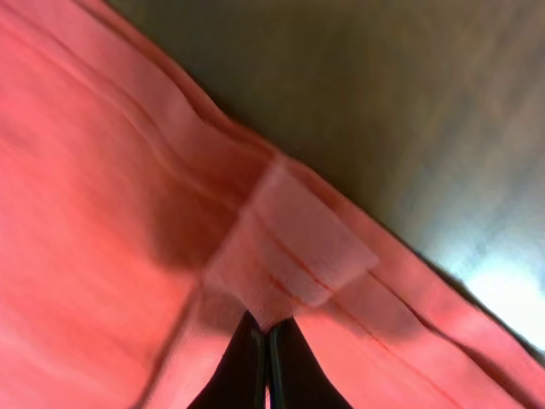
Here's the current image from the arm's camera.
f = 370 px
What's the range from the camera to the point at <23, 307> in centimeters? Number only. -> 12.8
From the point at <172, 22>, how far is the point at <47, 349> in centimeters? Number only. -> 12.1
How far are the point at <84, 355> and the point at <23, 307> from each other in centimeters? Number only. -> 2.7
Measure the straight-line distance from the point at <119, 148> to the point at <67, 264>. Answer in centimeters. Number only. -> 4.6
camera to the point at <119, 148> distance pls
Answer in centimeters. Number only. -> 10.6
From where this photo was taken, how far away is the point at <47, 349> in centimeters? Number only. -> 13.2
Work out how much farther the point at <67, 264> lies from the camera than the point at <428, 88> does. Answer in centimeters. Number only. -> 3.3
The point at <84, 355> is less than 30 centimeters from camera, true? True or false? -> True
